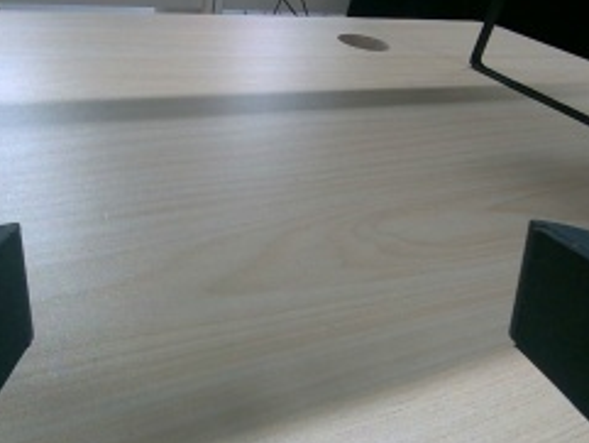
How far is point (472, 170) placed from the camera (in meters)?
0.28

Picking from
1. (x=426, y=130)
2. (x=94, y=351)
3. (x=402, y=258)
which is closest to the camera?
(x=94, y=351)

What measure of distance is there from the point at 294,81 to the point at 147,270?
0.20 metres

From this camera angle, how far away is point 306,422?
147 millimetres

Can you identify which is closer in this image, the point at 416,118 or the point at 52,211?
the point at 52,211

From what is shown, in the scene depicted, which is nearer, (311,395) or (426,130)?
(311,395)

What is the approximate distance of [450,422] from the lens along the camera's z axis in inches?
6.17

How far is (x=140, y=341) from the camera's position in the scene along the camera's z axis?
156 mm

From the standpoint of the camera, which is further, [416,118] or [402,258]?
[416,118]

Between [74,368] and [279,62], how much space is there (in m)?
0.27

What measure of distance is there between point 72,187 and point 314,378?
0.12 m

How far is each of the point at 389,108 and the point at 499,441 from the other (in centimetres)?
22.1

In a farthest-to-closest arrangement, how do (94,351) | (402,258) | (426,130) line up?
1. (426,130)
2. (402,258)
3. (94,351)

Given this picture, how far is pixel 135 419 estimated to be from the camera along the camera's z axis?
136 millimetres

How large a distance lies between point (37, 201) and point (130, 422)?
0.11m

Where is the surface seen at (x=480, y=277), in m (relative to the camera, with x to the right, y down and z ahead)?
(0.070, 0.021, 0.213)

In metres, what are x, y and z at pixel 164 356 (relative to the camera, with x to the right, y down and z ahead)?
(-0.038, 0.039, 0.153)

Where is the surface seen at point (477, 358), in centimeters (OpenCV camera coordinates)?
(5.8, 4.4, 18.0)

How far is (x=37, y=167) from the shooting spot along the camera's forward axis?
8.59 inches

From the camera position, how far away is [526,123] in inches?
14.05

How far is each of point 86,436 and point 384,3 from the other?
142.1 centimetres

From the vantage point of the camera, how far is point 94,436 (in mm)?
129

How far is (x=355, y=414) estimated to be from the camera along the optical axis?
152 mm
